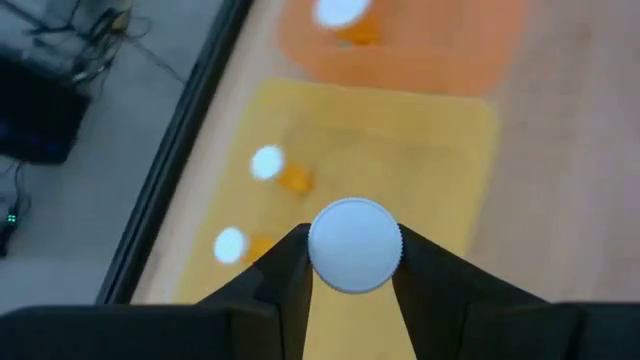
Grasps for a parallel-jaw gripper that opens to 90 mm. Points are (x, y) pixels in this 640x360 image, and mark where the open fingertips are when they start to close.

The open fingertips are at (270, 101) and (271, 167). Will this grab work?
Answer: No

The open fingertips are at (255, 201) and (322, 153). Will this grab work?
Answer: Yes

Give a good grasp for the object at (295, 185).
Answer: [[270, 198], [301, 149]]

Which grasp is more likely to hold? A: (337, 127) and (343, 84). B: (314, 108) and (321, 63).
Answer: A

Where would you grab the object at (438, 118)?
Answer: [[341, 130], [348, 83]]

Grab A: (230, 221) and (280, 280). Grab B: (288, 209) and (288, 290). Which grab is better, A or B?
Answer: A

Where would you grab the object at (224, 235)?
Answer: [[247, 280], [259, 220]]

